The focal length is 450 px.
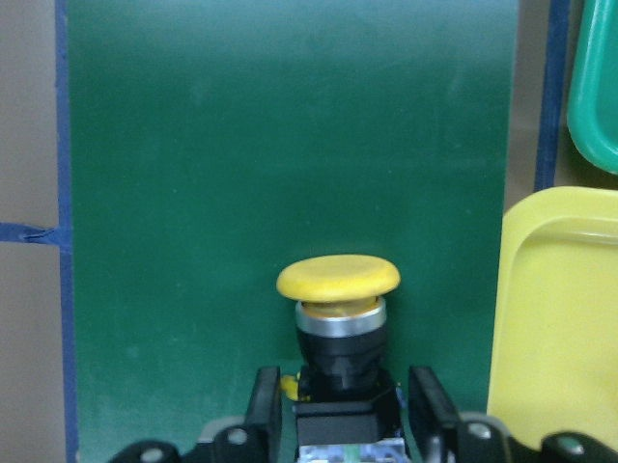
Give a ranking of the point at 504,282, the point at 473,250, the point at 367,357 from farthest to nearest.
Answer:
the point at 504,282 → the point at 473,250 → the point at 367,357

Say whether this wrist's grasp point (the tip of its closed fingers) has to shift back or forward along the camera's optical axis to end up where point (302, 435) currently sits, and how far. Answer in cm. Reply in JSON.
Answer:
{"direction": "back", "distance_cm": 2.8}

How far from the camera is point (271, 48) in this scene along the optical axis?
149 mm

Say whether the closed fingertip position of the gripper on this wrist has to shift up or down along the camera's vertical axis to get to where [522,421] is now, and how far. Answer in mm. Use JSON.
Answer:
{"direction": "down", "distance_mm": 41}

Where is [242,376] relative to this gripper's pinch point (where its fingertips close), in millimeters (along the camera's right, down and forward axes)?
(-37, -6, 2)

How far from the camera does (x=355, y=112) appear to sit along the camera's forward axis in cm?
15.1

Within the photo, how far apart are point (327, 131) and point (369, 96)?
18 mm

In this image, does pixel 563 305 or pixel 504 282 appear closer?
pixel 504 282

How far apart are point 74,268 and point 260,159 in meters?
0.08

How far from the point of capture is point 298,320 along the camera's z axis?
0.457 ft

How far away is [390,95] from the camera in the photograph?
0.15 metres

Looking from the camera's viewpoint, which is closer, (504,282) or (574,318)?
(504,282)

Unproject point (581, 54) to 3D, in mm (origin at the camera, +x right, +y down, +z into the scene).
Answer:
(115, -75, 191)

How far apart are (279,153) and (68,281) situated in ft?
0.49

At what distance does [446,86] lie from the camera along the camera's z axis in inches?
5.88

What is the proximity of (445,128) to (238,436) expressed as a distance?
114 millimetres

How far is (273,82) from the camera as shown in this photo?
0.15m

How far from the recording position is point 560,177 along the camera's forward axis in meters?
0.22

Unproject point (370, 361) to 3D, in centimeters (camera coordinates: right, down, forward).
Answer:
(1.7, 4.0, 13.6)

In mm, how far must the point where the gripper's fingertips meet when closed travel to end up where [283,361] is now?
25

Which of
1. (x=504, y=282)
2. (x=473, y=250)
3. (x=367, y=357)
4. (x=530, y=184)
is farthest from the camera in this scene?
(x=530, y=184)

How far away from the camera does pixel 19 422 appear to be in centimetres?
24.1

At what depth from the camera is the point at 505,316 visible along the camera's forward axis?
22.6 cm

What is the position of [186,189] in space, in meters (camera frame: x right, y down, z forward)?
(-0.044, -0.013, 0.154)

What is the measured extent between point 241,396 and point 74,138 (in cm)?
10.8

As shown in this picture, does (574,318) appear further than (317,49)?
Yes
